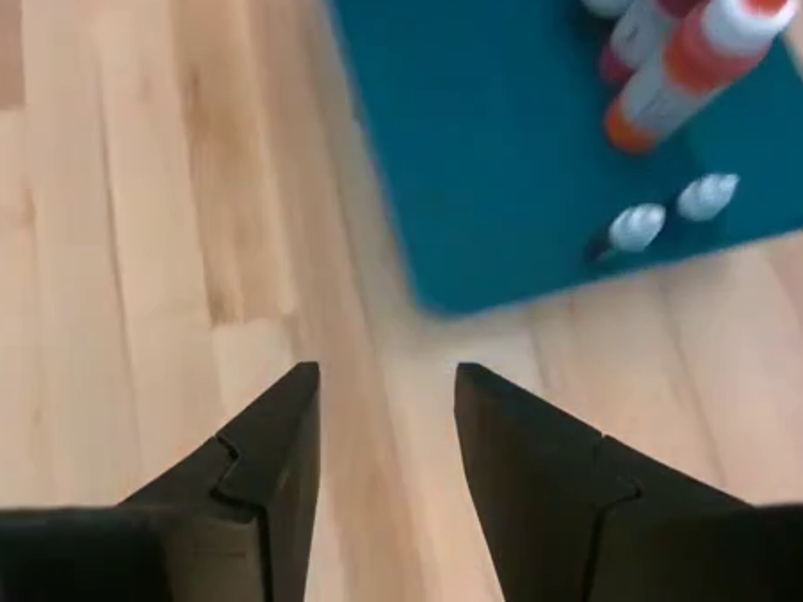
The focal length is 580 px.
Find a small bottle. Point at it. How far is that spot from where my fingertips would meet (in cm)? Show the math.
Where the fingertips would meet: at (388, 382), depth ≈ 10.9 cm
Small bottle: at (716, 48), depth ≈ 22.8 cm
Ahead = object depth - fingertip depth = 22.8 - 10.9 = 11.9 cm
Right of the fingertips ≈ 14.3 cm
Down from the fingertips ≈ -11.3 cm
Distance = √(ahead² + right² + down²) = √(11.9² + 14.3² + (-11.3)²) = 21.8 cm
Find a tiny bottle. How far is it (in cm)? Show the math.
Pixel: (705, 198)
Edges: (685, 218), (728, 175)
Apparent span = √((728 - 685)² + (218 - 175)²) = 61 px
True span ≈ 2.6 cm
Depth = focal length × true span / apparent span = 580 × 2.6 / 61 = 24.7 cm
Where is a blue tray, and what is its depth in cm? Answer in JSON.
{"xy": [470, 40], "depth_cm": 32.5}
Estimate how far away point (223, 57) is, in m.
0.329
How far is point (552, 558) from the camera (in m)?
0.070
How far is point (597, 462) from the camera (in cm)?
6.7
